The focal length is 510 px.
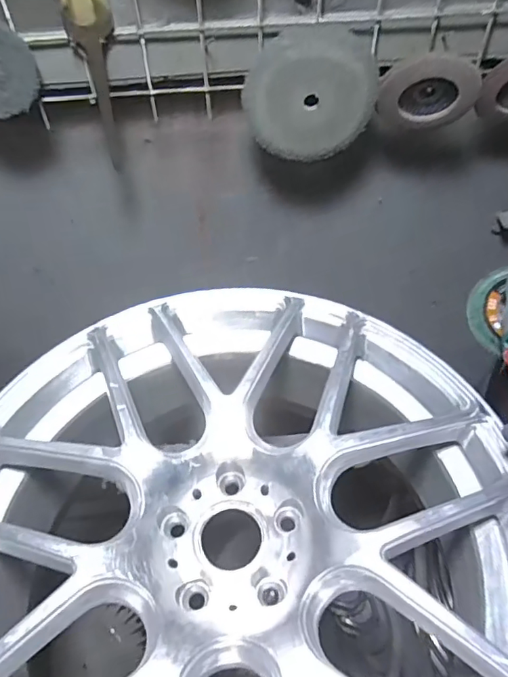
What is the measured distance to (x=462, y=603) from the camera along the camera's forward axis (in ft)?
1.634

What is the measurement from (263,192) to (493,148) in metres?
0.276

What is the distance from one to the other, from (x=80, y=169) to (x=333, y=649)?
2.791 feet

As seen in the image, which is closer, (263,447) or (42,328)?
(263,447)

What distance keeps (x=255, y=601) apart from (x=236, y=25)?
1.634 ft

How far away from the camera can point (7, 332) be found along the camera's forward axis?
799 millimetres

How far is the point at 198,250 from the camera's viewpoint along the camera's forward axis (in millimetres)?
709

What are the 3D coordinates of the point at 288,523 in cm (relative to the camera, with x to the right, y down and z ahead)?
(3.2, 17.4, 47.7)

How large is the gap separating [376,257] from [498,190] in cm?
17.7

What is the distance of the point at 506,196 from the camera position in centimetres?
65.7

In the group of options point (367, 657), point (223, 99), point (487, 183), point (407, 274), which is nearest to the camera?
point (223, 99)

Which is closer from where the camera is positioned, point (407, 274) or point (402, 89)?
point (402, 89)

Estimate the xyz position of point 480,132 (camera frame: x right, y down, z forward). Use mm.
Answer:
(256, -233, 572)

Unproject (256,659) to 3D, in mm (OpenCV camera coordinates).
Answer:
(2, 239, 378)

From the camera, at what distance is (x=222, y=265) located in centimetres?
73.1

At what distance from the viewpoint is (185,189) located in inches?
24.55

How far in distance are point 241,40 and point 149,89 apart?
97mm

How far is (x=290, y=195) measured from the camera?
63.5 cm

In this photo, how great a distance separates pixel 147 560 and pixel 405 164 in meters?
0.518

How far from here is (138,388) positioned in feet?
2.239

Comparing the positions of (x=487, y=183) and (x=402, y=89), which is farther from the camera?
(x=487, y=183)

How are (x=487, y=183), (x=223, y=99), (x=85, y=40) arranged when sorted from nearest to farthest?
1. (x=85, y=40)
2. (x=223, y=99)
3. (x=487, y=183)

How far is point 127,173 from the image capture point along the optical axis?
1.963ft
